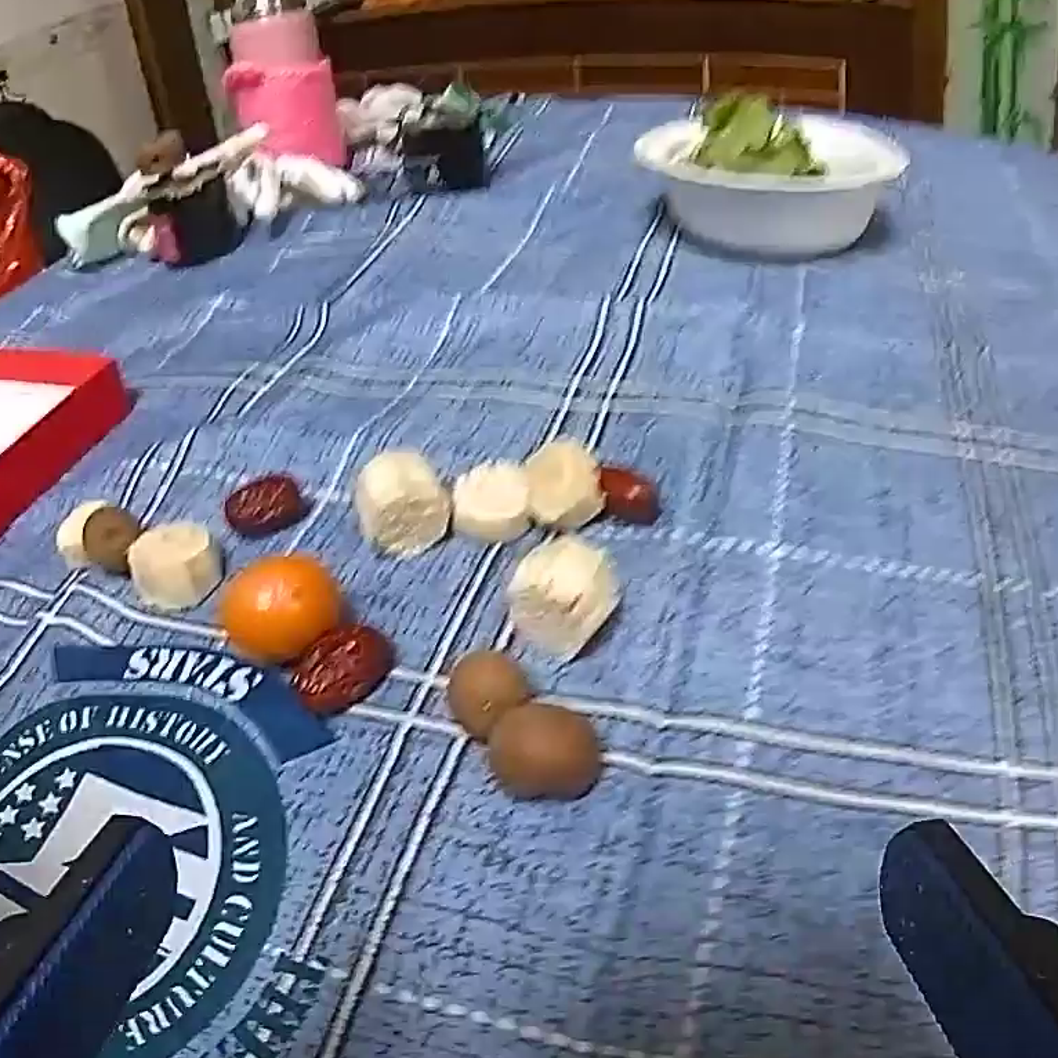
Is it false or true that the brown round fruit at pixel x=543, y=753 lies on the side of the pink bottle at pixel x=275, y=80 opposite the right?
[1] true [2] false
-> [2] false
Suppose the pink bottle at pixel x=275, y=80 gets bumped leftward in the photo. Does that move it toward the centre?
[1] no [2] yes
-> [1] no
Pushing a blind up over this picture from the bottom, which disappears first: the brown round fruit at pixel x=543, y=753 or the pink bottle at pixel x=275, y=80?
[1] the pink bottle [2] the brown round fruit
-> [2] the brown round fruit
